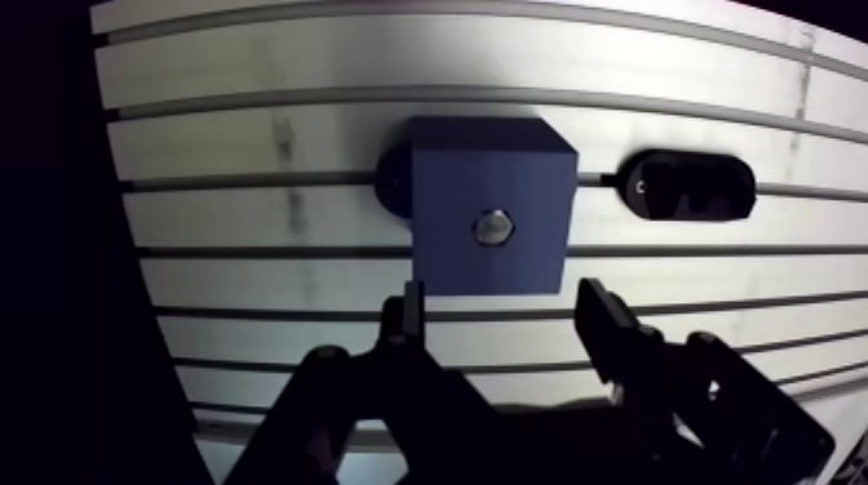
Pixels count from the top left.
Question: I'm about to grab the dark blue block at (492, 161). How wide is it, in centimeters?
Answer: 7.3 cm

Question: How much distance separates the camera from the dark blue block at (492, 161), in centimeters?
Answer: 21.2 cm

